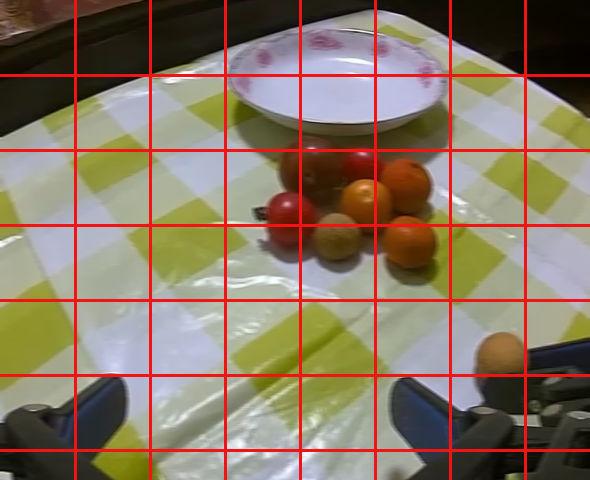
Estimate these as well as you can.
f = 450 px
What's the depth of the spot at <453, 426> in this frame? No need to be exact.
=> approx. 102mm
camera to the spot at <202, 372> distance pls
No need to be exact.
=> approx. 200mm
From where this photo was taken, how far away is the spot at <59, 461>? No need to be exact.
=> approx. 66mm
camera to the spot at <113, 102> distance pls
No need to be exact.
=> approx. 379mm
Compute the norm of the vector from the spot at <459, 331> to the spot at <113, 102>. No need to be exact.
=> approx. 346mm
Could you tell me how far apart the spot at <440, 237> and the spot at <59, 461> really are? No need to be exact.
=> approx. 241mm
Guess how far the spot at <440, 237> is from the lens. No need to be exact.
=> approx. 264mm
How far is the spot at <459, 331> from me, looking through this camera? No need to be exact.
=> approx. 217mm
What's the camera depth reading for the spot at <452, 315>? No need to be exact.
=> approx. 224mm
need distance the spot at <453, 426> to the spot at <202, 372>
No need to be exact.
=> approx. 130mm
